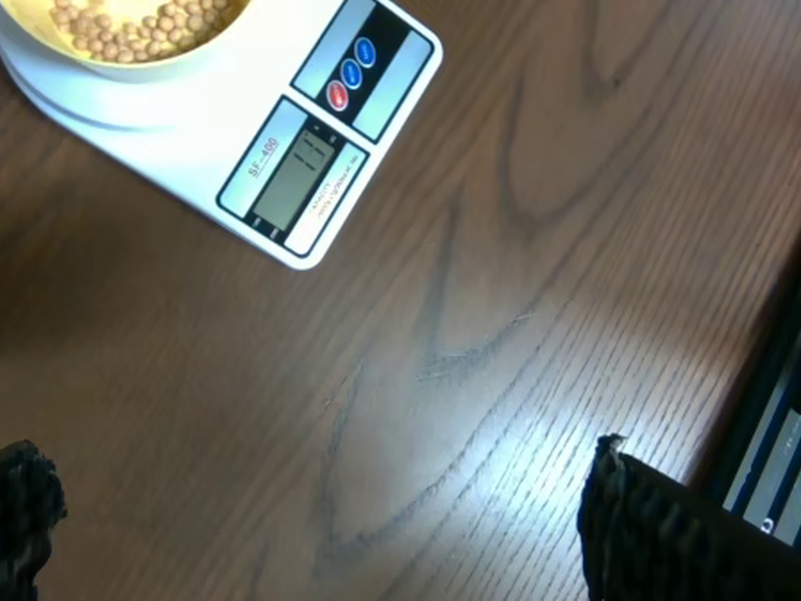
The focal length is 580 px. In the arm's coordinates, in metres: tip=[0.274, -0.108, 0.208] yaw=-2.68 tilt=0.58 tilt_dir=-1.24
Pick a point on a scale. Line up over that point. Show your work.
Scale: at (258, 133)
Spot straight below the gripper: (286, 391)
Error right in the picture ≈ -0.018 m
Error up in the picture ≈ 0.132 m
Picture right, in the arm's axes = (cos(yaw), sin(yaw)) = (cos(-2.68), sin(-2.68)) = (-0.895, -0.445)
Picture up, in the arm's axes = (-sin(yaw), cos(yaw)) = (0.445, -0.895)
Move = error right * picture right + error up * picture up = -0.018 * (-0.895, -0.445) + 0.132 * (0.445, -0.895) = (0.075, -0.110) m
New position = tip + move = (0.274, -0.108) + (0.075, -0.110) = (0.349, -0.218) m
Length of the move = sqrt(0.075^2 + (-0.110)^2) = 0.133 m
Lined up already (within 0.02 m)? 0.133 >= 0.02, so no
